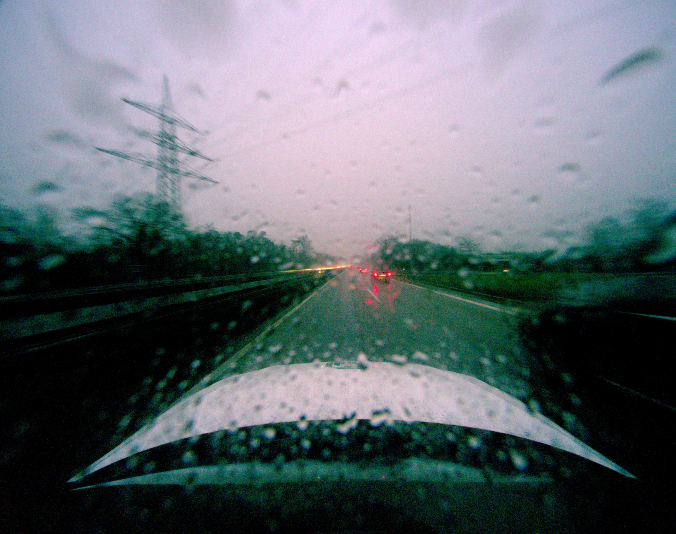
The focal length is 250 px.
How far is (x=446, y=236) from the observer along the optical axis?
46.8 ft

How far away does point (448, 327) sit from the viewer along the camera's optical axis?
622 cm

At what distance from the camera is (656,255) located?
34436mm

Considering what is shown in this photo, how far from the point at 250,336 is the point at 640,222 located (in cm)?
5291

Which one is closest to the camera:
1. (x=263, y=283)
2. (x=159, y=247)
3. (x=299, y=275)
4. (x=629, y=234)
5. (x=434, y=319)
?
(x=434, y=319)

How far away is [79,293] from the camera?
3.36m

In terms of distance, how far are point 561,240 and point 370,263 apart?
1376 centimetres

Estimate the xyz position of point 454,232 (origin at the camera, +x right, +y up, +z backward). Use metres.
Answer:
(6.30, 1.82, -14.23)

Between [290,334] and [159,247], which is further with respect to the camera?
[159,247]

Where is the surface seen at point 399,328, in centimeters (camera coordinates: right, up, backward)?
(140, -151, -620)

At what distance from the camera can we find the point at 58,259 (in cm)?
3279

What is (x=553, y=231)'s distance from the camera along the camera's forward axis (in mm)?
12511

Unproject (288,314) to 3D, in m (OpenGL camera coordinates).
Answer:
(-1.77, -1.57, -8.24)

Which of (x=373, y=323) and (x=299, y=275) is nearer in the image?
(x=373, y=323)

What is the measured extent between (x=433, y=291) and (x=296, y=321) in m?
10.7

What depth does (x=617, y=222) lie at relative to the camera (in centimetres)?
4005

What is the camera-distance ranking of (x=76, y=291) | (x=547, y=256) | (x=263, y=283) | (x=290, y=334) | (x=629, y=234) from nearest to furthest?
(x=76, y=291) → (x=290, y=334) → (x=263, y=283) → (x=547, y=256) → (x=629, y=234)

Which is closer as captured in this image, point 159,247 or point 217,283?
point 217,283

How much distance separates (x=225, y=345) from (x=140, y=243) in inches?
2215

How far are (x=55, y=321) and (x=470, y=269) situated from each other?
596 inches

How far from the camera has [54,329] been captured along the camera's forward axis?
11.4 feet

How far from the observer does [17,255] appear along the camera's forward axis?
96.9 feet

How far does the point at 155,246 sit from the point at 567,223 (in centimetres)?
5760
